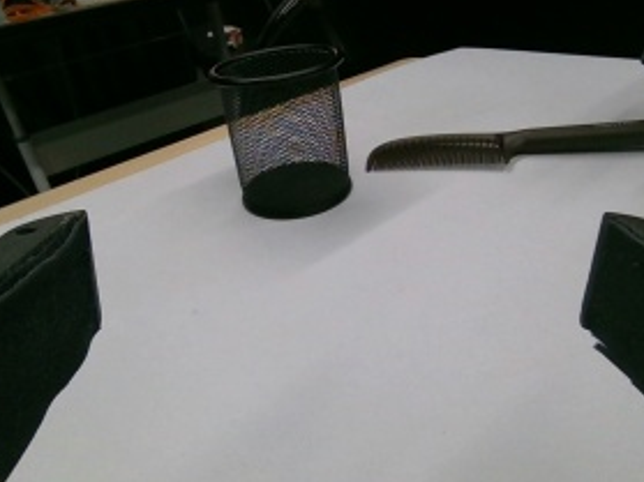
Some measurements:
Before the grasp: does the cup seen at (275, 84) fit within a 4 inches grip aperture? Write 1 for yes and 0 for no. 1
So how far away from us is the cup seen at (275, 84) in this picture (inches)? 12.0 inches.
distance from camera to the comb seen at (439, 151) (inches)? 15.4 inches.
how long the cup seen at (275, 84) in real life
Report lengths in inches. 4.8 inches.
